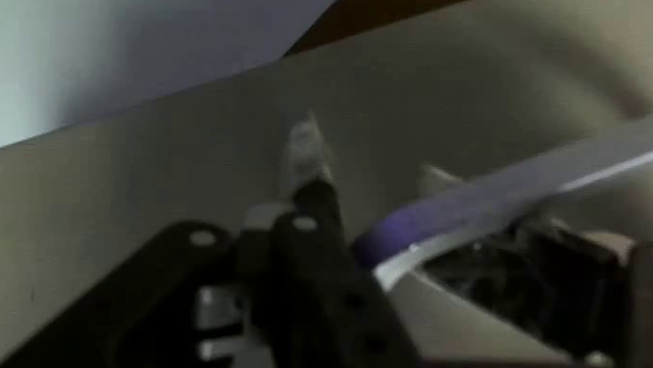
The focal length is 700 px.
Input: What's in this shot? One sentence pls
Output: A dim, blurry close-up of dark gripper parts over a plain greyish surface, with a long curved strip coming in from the right.
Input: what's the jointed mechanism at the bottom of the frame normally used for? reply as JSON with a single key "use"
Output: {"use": "gripping and holding objects"}
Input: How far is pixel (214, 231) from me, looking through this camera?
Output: 12.1 cm
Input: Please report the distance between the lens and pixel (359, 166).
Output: 19.5 cm
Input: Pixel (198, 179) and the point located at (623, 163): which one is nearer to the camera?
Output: The point located at (623, 163)
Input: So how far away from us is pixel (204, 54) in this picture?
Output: 45.1 cm
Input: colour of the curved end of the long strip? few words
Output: purple, with a whitish edge
